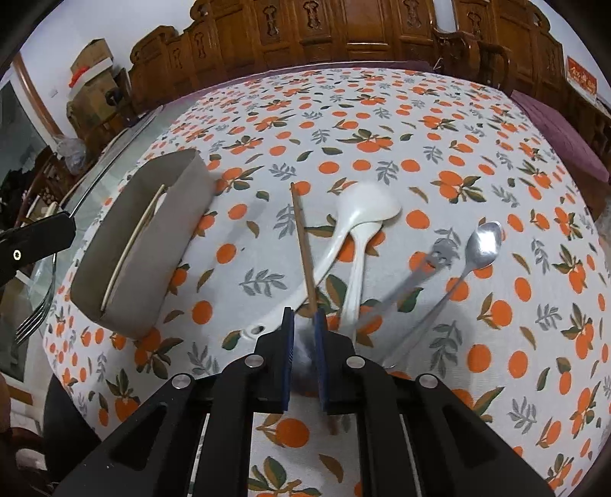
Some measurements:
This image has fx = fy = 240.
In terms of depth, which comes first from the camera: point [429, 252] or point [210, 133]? point [429, 252]
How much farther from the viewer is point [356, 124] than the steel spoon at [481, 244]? about 13.3 centimeters
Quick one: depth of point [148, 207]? about 26.7 centimeters
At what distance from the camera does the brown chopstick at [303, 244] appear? about 18.9 centimeters
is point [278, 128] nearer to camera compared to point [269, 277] nope
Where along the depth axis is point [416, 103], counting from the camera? about 28.9 centimeters
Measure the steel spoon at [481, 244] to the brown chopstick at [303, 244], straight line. about 14.2 centimeters
